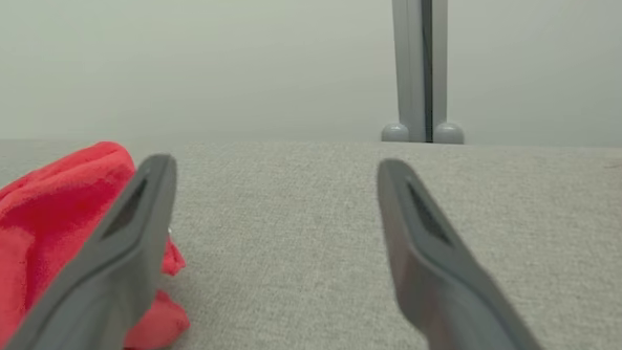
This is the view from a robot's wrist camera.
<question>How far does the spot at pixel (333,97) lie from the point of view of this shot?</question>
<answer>71 cm</answer>
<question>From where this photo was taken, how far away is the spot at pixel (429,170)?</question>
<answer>38 cm</answer>
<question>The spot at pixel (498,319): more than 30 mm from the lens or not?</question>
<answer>yes</answer>
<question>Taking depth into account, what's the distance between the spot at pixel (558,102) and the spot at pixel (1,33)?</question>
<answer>85 cm</answer>
